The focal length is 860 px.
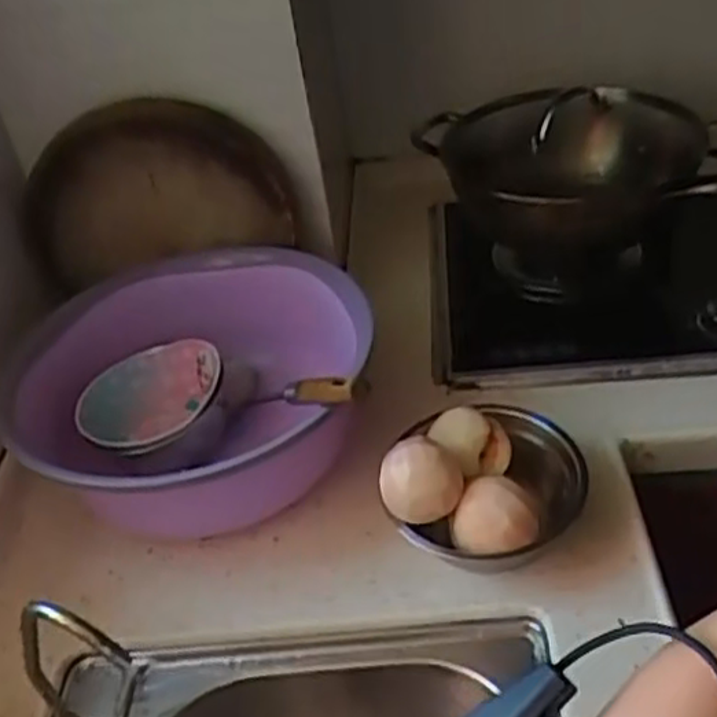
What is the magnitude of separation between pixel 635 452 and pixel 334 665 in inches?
13.46

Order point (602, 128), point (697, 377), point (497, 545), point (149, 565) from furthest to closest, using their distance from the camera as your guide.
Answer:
point (602, 128), point (697, 377), point (149, 565), point (497, 545)

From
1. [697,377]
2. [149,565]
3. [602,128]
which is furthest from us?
[602,128]

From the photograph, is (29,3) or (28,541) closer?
(28,541)

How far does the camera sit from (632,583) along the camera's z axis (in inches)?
26.90

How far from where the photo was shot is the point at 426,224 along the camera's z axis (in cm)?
118.8

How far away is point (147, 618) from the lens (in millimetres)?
718

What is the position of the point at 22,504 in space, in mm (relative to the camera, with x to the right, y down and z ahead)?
(-299, 130, 781)

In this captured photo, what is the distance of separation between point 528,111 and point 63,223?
53.0cm

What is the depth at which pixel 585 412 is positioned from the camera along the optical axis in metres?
0.842

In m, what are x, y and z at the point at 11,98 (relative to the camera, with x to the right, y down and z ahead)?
(-0.418, -0.314, 1.047)

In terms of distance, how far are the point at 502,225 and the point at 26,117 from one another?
1.983 feet

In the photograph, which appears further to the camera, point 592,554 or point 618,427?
point 618,427

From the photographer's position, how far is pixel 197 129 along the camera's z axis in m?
0.835

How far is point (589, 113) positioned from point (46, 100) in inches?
25.11

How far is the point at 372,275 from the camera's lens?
1278 mm

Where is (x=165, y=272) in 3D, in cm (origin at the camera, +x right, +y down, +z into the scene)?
(-20.7, -9.2, 92.9)

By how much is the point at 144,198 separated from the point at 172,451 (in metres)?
0.266

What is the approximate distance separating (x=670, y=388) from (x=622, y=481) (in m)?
0.124

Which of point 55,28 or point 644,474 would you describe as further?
point 55,28

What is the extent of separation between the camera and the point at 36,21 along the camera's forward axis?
3.040 ft

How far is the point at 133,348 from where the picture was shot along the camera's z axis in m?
0.894

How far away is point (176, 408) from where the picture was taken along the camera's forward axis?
2.915 feet
